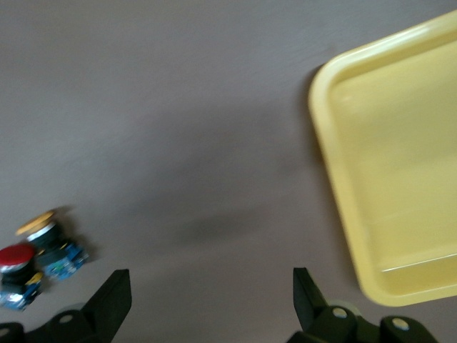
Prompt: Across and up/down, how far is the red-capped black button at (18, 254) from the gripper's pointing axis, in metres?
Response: Move 0.243 m left and 0.057 m down.

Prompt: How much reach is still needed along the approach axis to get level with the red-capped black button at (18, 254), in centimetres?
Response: The red-capped black button at (18, 254): 16.3 cm.

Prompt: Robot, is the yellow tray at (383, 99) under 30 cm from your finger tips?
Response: yes

